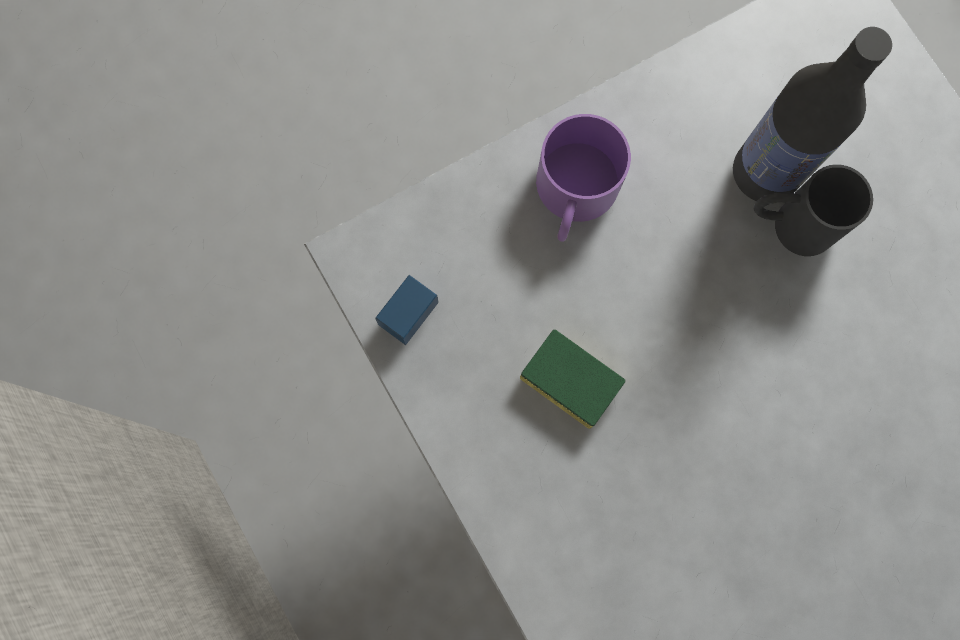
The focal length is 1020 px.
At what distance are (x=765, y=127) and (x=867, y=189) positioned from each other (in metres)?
0.122

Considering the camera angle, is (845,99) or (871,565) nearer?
(845,99)

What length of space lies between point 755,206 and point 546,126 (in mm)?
244

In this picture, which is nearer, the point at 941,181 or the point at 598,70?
the point at 941,181

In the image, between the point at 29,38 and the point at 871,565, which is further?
the point at 29,38

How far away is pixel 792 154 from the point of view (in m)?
0.978

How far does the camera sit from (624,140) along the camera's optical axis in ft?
3.419

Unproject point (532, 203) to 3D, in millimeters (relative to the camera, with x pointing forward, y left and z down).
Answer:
(1110, -57, -127)

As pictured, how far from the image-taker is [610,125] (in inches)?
41.23

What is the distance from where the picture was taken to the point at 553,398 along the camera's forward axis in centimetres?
103.7

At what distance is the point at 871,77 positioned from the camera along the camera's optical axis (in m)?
1.144

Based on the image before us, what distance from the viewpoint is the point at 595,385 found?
103.8 centimetres

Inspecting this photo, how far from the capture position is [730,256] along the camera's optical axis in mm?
1101

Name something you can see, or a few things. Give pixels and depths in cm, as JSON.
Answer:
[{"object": "bottle", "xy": [809, 119], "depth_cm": 91.9}, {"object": "sponge", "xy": [572, 379], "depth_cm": 103.9}]

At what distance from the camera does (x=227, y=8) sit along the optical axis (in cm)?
191.0

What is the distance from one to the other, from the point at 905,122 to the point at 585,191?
0.368 m

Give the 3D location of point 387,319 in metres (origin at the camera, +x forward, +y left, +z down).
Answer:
(1.043, 0.095, -0.001)

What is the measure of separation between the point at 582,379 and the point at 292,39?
44.64 inches
